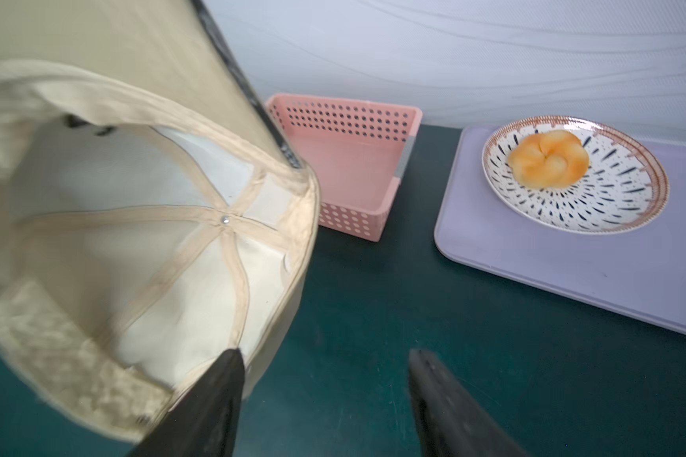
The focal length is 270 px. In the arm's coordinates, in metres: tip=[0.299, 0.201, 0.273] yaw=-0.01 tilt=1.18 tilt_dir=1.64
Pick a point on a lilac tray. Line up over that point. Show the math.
Lilac tray: pixel (548, 269)
Going straight down, the gripper lands at: (370, 429)
Gap right in the picture ≈ 0.243 m
Gap up in the picture ≈ 0.147 m
Picture right, in the arm's axes = (cos(yaw), sin(yaw)) = (cos(-0.01), sin(-0.01)) = (1.000, -0.010)
Picture up, in the arm's axes = (-sin(yaw), cos(yaw)) = (0.010, 1.000)
Move = gap right · picture right + gap up · picture up = 0.243 · (1.000, -0.010) + 0.147 · (0.010, 1.000) = (0.244, 0.145) m
Goal = tip + move = (0.299, 0.201) + (0.244, 0.145) = (0.543, 0.346) m
Distance to move = √(0.244² + 0.145²) = 0.284 m
Lined up already (within 0.02 m)? 0.284 ≥ 0.02, so no
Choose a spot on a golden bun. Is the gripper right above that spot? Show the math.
Golden bun: pixel (546, 165)
Going straight down, the gripper lands at: (370, 429)
Gap right in the picture ≈ 0.286 m
Gap up in the picture ≈ 0.275 m
Picture right, in the arm's axes = (cos(yaw), sin(yaw)) = (cos(-0.01), sin(-0.01)) = (1.000, -0.010)
Picture up, in the arm's axes = (-sin(yaw), cos(yaw)) = (0.010, 1.000)
Move = gap right · picture right + gap up · picture up = 0.286 · (1.000, -0.010) + 0.275 · (0.010, 1.000) = (0.289, 0.272) m
Goal = tip + move = (0.299, 0.201) + (0.289, 0.272) = (0.588, 0.473) m
Distance to move = √(0.289² + 0.272²) = 0.397 m
Lined up (within 0.02 m)? 0.397 ≥ 0.02, so no
